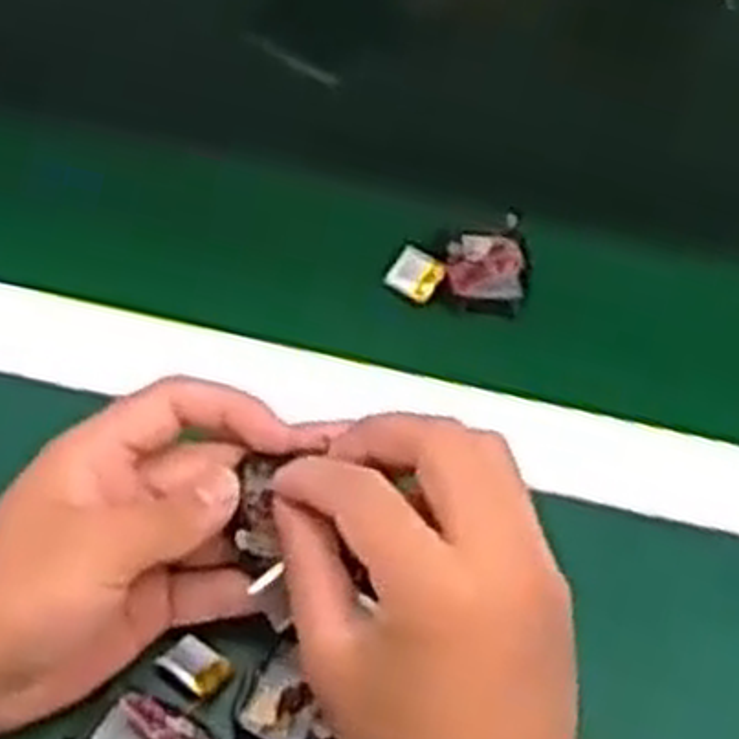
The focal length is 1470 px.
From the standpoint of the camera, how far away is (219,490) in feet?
1.56

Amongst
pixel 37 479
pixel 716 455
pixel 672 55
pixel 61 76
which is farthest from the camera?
pixel 672 55

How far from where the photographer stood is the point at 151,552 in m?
0.46

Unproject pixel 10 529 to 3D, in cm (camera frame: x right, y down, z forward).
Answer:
(-11.3, 5.0, 45.3)

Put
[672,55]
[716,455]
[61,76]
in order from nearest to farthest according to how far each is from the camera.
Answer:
[716,455] < [61,76] < [672,55]

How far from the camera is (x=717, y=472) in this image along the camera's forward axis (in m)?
0.63

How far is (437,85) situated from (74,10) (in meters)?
0.61

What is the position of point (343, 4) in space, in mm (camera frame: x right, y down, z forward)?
(-24, -329, 1322)

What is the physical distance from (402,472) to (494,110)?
3.192 ft

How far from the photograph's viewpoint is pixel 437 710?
0.42 metres

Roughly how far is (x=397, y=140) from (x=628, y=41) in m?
0.23

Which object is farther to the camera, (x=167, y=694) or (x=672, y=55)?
(x=672, y=55)

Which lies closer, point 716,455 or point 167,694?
point 167,694

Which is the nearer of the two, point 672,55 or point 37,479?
point 37,479

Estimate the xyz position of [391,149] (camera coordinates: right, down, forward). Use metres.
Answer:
(0.020, -0.210, 1.401)

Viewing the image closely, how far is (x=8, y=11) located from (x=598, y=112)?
0.69 m

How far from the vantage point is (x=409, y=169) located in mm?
1404

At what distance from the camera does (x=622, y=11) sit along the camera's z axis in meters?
1.31

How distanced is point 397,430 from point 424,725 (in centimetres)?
8.7

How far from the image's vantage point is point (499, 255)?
0.61 meters

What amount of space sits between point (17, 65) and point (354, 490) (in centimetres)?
46.8

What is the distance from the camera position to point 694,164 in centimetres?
132.7

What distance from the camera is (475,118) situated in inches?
54.41
